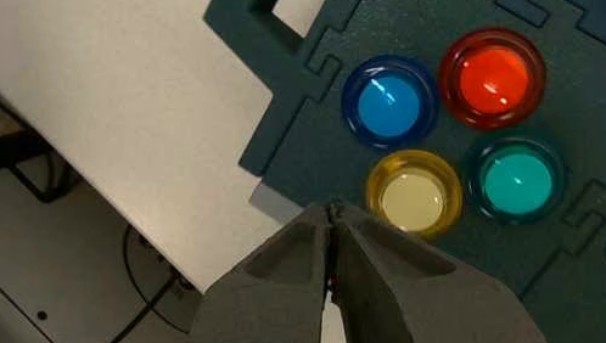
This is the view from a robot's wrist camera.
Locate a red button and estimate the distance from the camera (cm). (x=494, y=77), 16cm
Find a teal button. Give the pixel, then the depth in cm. (x=517, y=180), 16cm
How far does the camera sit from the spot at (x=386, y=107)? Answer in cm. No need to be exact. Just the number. 17
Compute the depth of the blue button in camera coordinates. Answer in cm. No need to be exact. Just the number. 17
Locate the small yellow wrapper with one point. Not in this picture.
